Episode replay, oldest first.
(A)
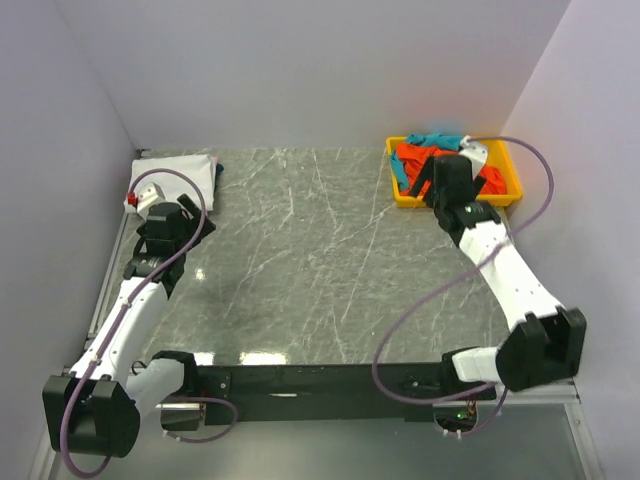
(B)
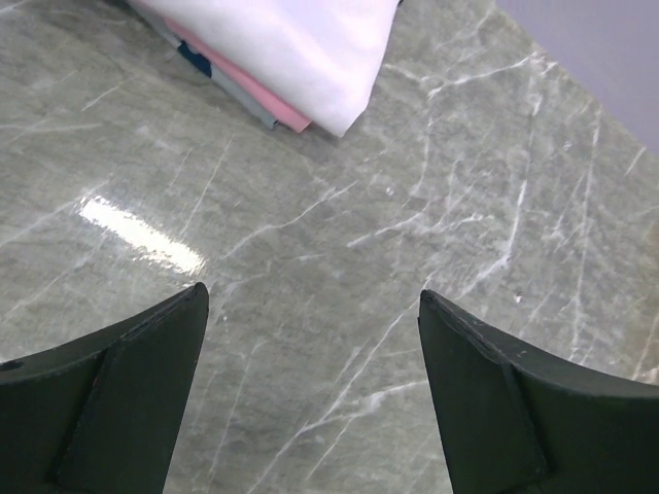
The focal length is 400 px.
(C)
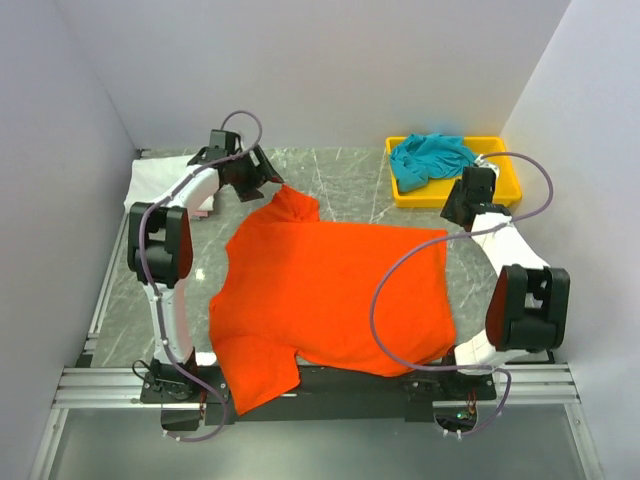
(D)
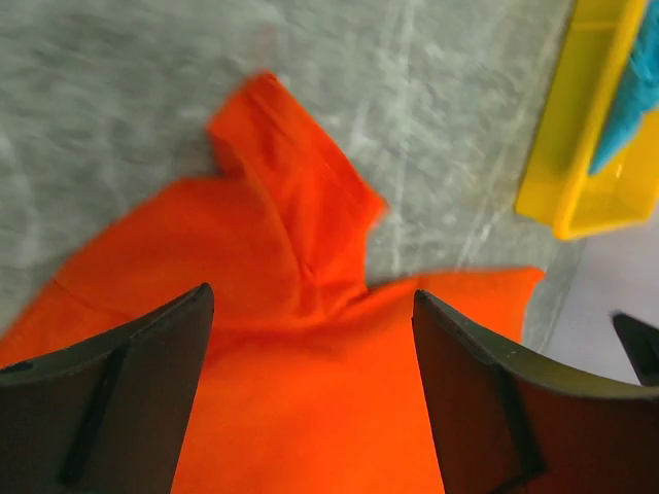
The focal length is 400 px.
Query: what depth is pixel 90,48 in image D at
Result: Somewhere near 157 millimetres.
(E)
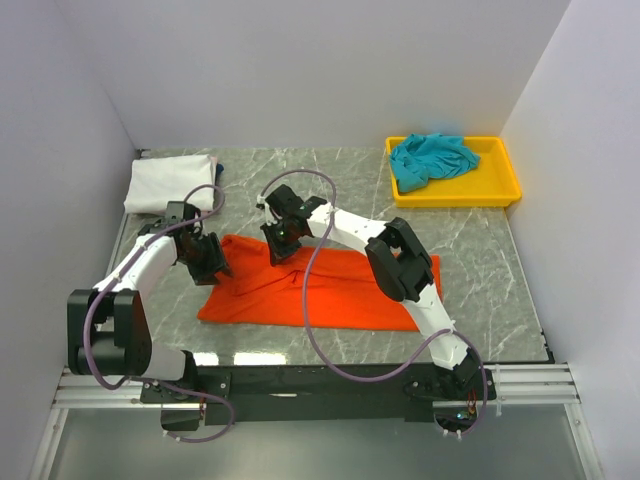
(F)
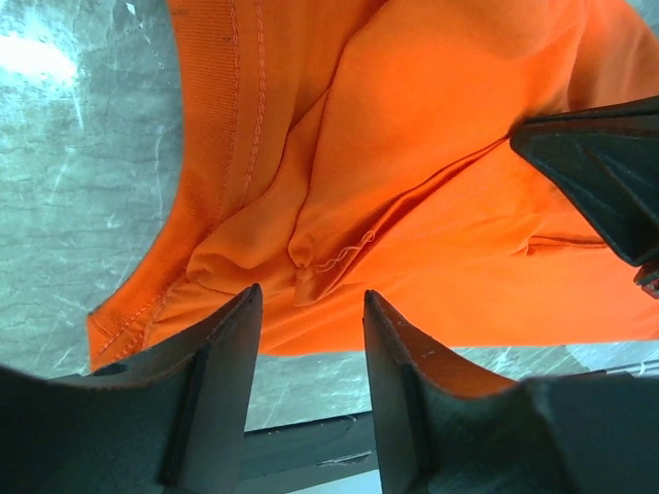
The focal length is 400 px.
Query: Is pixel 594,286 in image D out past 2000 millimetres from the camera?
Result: No
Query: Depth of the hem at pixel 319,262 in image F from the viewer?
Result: It's about 192 millimetres away.
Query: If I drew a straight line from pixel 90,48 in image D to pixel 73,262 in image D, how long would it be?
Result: Best guess: 90 millimetres.
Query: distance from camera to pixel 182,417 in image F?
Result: That's 71 millimetres.
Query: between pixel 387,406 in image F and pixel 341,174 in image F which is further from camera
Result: My answer is pixel 341,174 in image F.
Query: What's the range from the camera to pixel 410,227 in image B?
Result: 367 millimetres.
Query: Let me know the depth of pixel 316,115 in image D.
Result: I'd estimate 237 millimetres.
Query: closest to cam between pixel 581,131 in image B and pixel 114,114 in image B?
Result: pixel 114,114 in image B
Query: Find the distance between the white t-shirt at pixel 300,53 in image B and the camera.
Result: Somewhere near 256 millimetres.
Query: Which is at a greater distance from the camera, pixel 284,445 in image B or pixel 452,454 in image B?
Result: That would be pixel 284,445 in image B.
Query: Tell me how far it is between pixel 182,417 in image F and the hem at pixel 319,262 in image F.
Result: Straight line: 125 millimetres.
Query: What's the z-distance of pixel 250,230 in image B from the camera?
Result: 310 millimetres from the camera.
